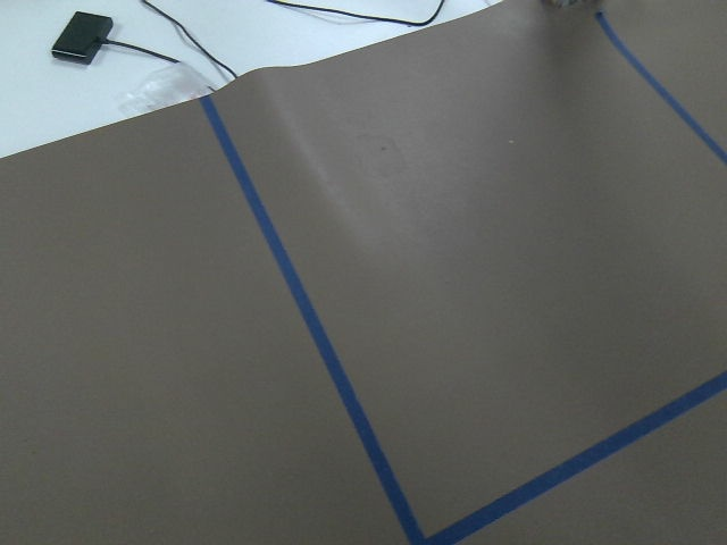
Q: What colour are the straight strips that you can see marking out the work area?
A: The strips are blue.
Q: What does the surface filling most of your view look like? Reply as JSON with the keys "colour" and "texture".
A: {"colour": "greyish brown", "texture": "smooth"}
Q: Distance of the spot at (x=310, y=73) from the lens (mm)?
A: About 525mm
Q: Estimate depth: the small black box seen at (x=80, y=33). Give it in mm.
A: About 651mm
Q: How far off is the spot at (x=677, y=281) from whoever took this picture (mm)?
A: About 447mm
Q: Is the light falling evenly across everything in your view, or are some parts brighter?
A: It isn't fully even, as there is a soft, pale sheen on part of the sheet.
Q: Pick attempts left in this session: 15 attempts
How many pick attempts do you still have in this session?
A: 15 attempts
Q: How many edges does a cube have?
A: 12 edges
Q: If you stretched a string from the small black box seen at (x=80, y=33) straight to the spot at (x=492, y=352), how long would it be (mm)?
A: About 615mm
